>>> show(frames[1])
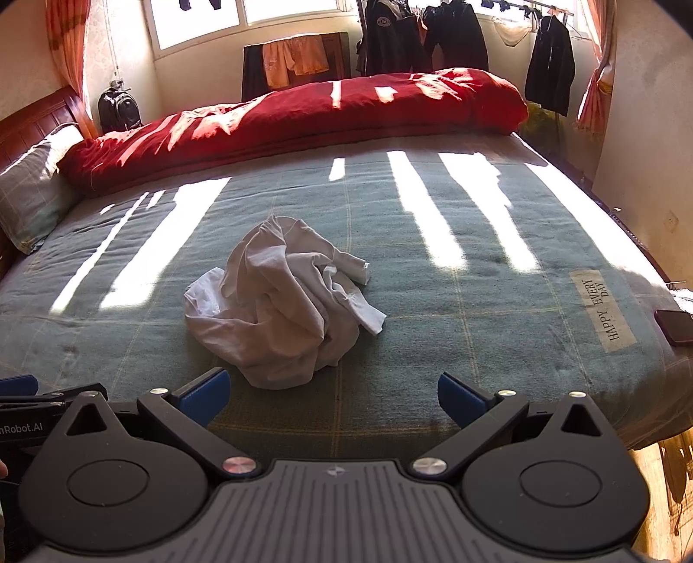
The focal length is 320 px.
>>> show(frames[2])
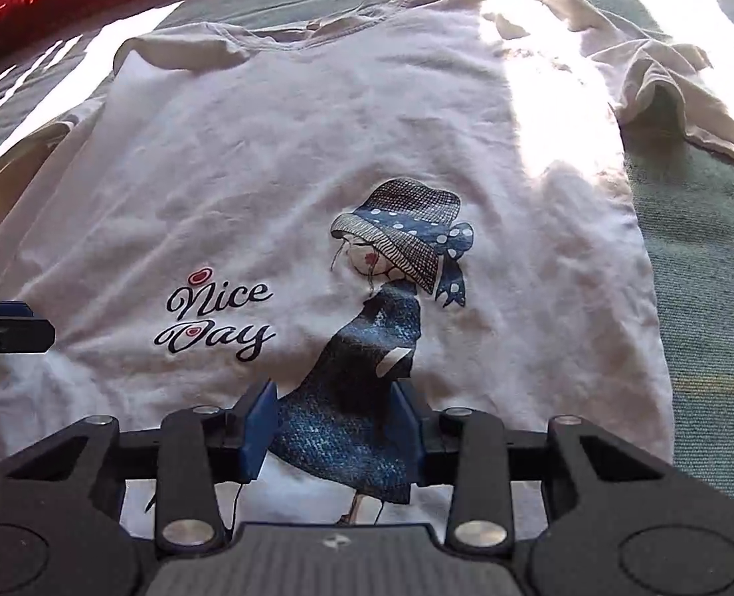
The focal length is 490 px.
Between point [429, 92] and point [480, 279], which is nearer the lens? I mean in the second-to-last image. Point [480, 279].
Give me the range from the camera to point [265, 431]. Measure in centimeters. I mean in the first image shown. About 32.3 cm.
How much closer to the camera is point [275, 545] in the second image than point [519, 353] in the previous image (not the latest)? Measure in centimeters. 29.4 cm.
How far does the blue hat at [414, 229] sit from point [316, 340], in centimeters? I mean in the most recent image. About 7.0 cm.
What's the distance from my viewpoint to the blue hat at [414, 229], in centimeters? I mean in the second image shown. About 23.0 cm.
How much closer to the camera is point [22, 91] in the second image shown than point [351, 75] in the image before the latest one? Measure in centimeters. 116.7 cm.
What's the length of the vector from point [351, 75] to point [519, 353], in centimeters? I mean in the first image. About 207.9 cm.
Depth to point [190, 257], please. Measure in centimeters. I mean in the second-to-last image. About 56.6 cm.
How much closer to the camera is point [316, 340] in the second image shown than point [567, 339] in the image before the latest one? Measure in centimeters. 14.3 cm.
